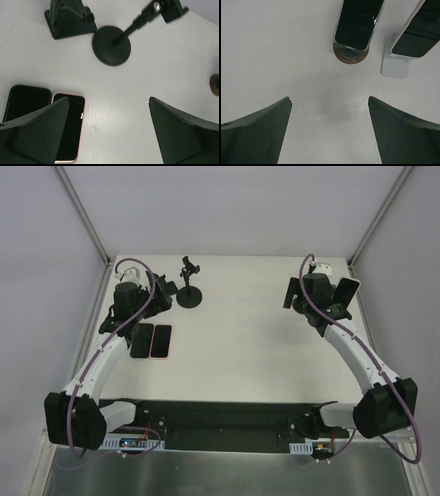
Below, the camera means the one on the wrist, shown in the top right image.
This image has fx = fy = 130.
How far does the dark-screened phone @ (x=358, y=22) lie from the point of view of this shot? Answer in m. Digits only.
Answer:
0.25
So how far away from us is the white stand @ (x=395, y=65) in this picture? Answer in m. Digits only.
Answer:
0.34
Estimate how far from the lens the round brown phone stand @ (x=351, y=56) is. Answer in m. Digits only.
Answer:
0.34
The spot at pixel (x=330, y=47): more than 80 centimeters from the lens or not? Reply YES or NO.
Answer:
NO.
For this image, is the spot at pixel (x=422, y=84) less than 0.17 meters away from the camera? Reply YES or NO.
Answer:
NO.
